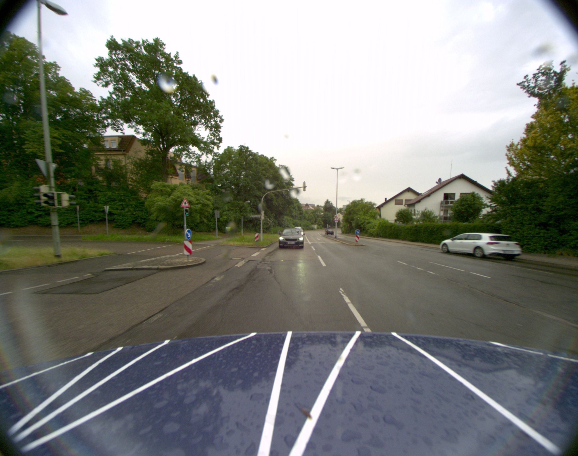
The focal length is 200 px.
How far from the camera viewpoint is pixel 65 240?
669 inches

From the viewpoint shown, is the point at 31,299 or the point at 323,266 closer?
the point at 31,299

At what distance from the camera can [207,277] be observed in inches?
273

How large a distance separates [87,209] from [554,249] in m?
38.4

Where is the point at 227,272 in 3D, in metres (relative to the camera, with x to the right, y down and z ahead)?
(-2.36, 1.59, 7.62)

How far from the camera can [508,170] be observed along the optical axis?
45.1 feet

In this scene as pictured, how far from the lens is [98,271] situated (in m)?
7.61

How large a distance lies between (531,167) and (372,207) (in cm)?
3952

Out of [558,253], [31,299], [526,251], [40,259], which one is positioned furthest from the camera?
[558,253]

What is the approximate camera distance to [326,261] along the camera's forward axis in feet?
31.9

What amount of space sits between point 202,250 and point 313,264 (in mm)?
8403

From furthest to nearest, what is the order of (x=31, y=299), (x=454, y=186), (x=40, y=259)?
(x=454, y=186)
(x=40, y=259)
(x=31, y=299)

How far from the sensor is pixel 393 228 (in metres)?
31.4

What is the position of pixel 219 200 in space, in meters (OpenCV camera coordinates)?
(-11.15, -4.65, 31.82)

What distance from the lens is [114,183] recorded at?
102 feet

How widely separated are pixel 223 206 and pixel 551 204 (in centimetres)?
3525

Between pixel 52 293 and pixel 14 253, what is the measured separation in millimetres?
6832

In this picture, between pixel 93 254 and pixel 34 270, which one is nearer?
pixel 34 270

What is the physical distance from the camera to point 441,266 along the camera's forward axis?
28.1ft

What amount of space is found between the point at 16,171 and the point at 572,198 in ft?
142

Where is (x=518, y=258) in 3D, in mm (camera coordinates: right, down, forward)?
(11192, 1402, 9956)

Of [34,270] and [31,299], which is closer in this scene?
[31,299]

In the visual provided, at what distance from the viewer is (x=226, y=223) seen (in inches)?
1284
